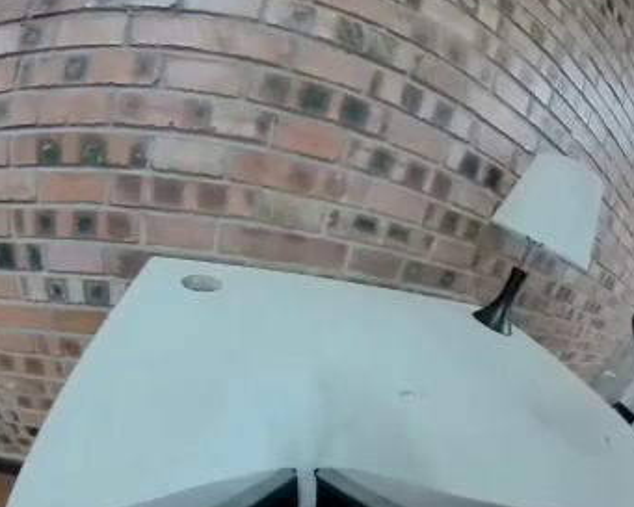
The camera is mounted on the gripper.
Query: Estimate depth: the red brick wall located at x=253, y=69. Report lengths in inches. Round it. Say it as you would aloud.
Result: Sixteen inches
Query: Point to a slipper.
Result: Can't see any slipper
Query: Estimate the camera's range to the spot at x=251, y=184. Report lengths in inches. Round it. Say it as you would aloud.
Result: Eighteen inches
